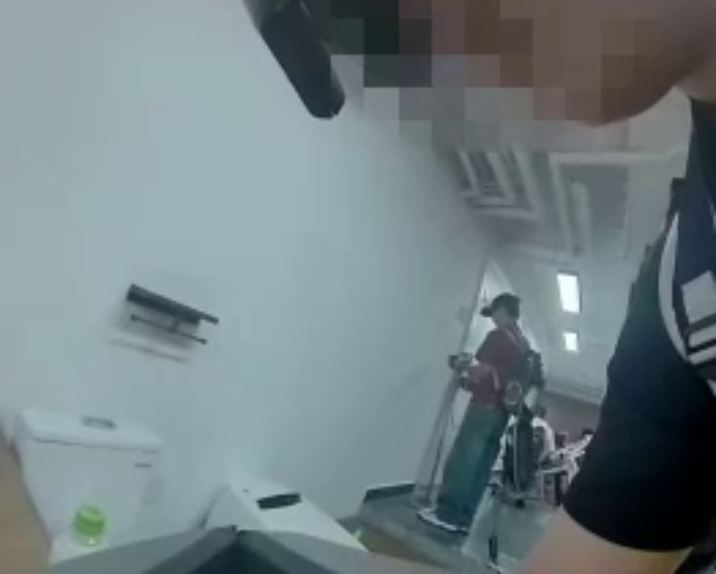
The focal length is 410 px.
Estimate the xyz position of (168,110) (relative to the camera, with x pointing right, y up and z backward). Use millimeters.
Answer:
(-499, 503, -1013)

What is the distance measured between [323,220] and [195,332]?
2.319 ft

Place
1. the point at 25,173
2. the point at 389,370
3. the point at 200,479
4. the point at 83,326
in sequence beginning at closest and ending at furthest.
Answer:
the point at 25,173 < the point at 83,326 < the point at 200,479 < the point at 389,370

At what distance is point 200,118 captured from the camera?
1105mm

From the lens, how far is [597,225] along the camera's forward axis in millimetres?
3005

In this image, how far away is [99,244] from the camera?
2.964 feet

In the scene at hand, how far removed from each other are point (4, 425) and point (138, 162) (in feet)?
2.525

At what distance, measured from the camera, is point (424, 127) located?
7.400ft

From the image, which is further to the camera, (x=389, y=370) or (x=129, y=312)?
(x=389, y=370)

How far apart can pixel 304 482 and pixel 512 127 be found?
203.6cm

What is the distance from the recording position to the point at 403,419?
263.8cm

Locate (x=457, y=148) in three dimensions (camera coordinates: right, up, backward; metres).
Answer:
(0.594, 0.794, -2.424)

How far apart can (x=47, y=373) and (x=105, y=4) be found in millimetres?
979

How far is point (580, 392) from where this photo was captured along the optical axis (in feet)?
16.111

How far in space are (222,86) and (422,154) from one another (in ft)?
4.362

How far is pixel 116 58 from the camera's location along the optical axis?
0.862m

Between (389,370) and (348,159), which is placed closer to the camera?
(348,159)

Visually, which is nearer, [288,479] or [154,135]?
[154,135]

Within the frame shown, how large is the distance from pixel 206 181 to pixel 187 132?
0.156 metres

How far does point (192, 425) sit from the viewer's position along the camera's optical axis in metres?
1.234

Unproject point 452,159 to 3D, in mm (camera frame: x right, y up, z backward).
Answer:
(598, 782, -2598)

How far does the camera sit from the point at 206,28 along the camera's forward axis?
1073 millimetres

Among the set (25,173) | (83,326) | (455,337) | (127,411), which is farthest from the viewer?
(455,337)
